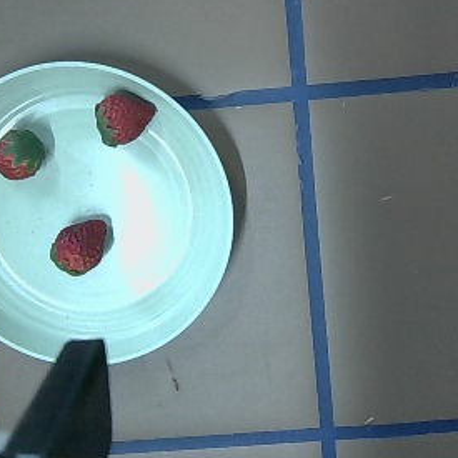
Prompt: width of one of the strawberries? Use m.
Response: roughly 0.03 m

